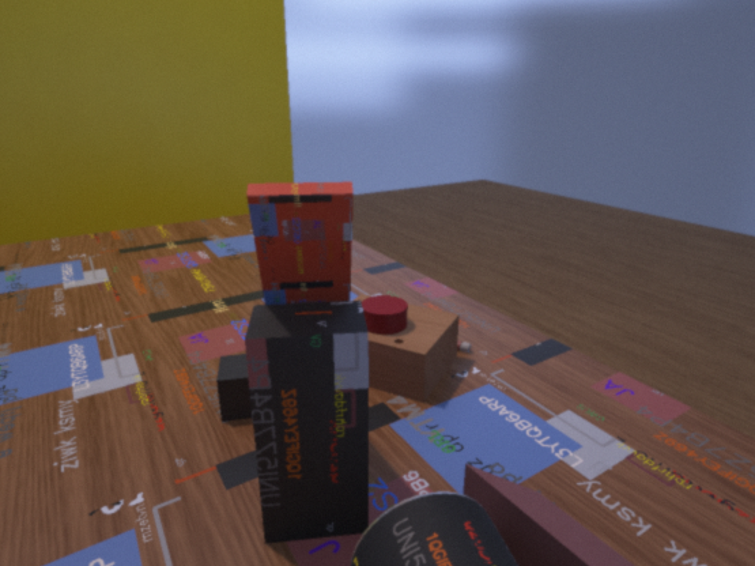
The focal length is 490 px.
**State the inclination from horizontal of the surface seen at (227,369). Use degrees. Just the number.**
0

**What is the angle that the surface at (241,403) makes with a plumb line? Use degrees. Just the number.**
0

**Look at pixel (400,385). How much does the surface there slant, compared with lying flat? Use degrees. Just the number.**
90

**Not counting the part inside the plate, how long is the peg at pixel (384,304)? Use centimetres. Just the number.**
1.8

